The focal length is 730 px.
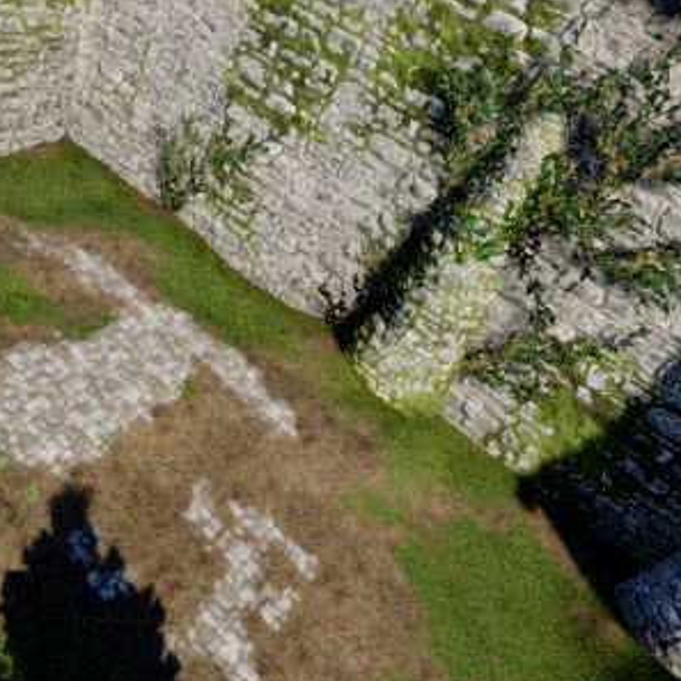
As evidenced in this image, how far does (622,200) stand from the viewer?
61.9 ft

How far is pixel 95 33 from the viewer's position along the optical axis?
77.8ft

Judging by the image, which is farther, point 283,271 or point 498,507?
point 283,271

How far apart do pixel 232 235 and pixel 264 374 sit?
5.82 meters

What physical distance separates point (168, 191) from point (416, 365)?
10.3m

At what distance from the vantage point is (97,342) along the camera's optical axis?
19.3 m

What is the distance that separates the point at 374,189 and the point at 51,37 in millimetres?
12178

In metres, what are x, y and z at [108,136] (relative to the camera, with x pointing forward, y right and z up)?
(25.28, -8.53, 7.50)

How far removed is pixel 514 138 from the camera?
19006 millimetres

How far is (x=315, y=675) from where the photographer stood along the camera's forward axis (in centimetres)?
1642

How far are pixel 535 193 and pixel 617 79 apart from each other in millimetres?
3350

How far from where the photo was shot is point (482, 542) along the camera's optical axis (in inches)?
844

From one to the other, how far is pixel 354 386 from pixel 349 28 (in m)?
10.4

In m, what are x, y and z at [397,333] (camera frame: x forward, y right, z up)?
(21.90, 1.54, 0.35)

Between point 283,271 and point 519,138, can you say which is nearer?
point 519,138

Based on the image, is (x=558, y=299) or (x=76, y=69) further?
(x=76, y=69)

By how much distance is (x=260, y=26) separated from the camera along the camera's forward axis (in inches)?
825

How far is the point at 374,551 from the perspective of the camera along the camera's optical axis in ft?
63.5

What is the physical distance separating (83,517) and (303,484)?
18.6ft

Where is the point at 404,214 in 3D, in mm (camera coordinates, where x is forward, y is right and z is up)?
(21519, 1791, 3789)

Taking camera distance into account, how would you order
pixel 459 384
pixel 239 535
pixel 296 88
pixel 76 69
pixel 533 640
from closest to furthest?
pixel 239 535 → pixel 533 640 → pixel 296 88 → pixel 459 384 → pixel 76 69

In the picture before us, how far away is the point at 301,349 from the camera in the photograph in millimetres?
22529

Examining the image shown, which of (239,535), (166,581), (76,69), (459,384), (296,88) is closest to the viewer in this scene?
(166,581)
